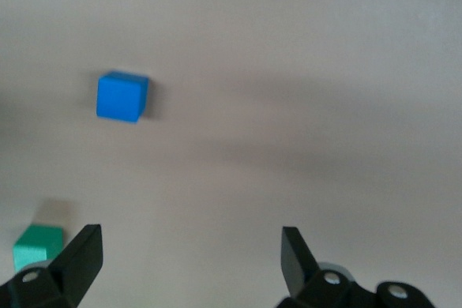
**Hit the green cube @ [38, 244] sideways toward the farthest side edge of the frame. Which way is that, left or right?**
right

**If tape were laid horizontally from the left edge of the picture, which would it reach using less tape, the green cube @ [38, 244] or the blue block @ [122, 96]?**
the green cube

